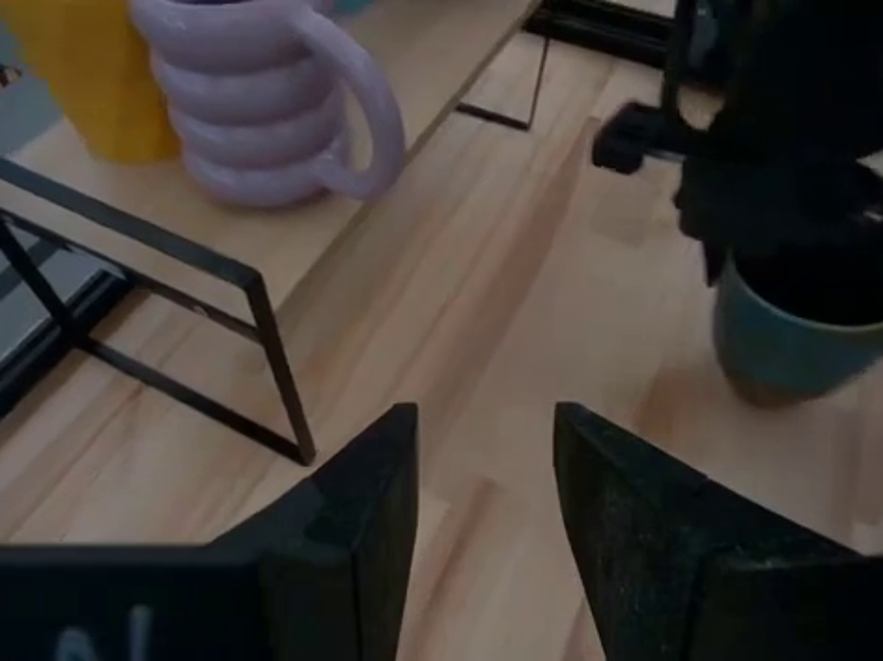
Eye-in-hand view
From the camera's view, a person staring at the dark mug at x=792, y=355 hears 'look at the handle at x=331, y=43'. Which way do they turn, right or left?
left
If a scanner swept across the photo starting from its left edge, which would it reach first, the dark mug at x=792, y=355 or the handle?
the handle
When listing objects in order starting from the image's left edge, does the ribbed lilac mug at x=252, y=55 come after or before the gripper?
before
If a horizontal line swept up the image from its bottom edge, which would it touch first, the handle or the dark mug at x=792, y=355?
the dark mug
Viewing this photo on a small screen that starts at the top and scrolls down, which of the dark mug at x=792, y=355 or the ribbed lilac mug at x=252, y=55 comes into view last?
the dark mug
